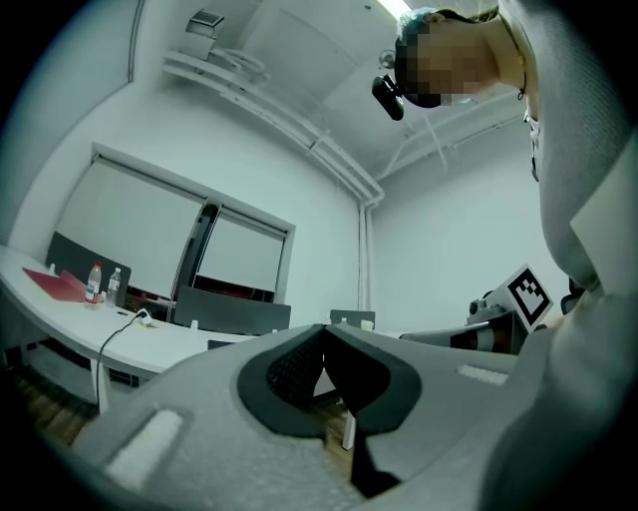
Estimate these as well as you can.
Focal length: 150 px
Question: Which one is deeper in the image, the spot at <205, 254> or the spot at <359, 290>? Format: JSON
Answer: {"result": "spot at <359, 290>"}

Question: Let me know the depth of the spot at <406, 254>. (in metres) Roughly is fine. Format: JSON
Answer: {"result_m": 1.9}

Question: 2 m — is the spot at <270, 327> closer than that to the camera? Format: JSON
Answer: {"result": true}

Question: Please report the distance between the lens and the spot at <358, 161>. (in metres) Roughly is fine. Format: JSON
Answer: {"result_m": 2.5}

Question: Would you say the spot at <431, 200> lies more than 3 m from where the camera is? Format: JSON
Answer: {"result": false}

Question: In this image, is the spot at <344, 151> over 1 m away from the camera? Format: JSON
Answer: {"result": true}

